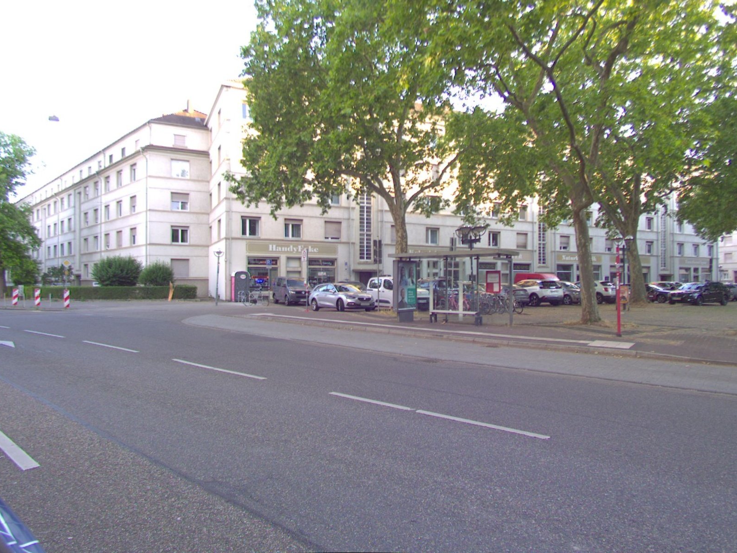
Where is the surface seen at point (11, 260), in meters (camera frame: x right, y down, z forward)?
(-36.34, -1.59, 45.73)

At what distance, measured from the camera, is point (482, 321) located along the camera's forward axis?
15.8 metres

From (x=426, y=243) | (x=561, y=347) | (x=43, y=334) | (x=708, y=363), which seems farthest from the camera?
(x=426, y=243)

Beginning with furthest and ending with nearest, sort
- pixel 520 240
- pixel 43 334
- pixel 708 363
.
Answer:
pixel 520 240 > pixel 43 334 > pixel 708 363

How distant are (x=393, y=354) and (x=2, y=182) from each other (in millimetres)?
49999

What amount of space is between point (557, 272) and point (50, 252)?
222 feet

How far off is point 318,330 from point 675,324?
12255 mm

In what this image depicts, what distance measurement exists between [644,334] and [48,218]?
248 feet

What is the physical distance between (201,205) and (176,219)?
2.67 meters

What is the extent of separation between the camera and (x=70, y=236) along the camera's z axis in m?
57.8

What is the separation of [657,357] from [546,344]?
94.2 inches

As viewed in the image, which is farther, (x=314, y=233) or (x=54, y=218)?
(x=54, y=218)

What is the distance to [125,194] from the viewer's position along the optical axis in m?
44.7

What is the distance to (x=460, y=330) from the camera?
14.6 metres

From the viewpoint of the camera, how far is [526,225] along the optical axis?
163ft

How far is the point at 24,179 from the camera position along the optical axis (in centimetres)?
4826

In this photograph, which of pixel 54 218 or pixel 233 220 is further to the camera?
pixel 54 218

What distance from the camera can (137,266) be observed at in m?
37.6

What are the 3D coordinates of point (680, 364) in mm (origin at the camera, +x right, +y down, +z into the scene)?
(6365, 1748, 9588)

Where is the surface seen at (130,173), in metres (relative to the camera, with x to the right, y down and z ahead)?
(-23.29, -9.74, 44.19)

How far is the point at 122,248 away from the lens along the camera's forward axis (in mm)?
45140

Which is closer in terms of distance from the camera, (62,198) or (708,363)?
(708,363)

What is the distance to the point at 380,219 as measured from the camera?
41.5 meters
